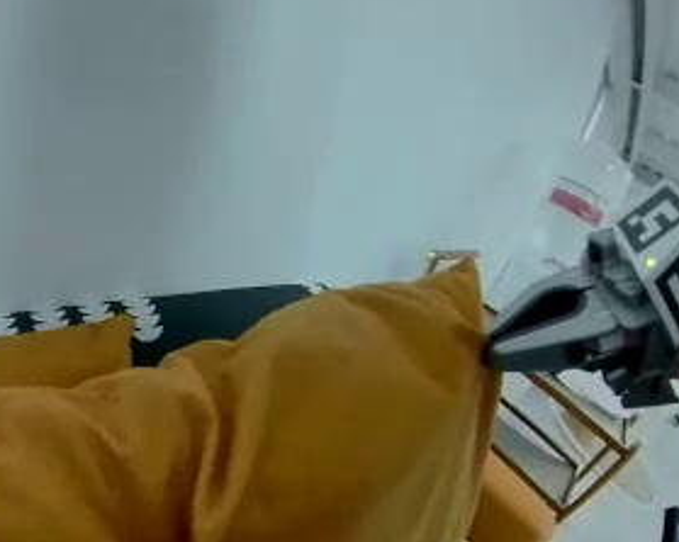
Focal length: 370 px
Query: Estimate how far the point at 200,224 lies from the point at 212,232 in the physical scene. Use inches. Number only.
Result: 1.1
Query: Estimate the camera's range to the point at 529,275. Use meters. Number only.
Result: 1.423
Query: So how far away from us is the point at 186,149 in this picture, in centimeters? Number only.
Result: 47.2
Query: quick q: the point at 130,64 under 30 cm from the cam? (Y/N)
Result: N.
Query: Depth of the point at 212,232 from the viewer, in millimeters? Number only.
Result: 563
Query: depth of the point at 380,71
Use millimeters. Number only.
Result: 706
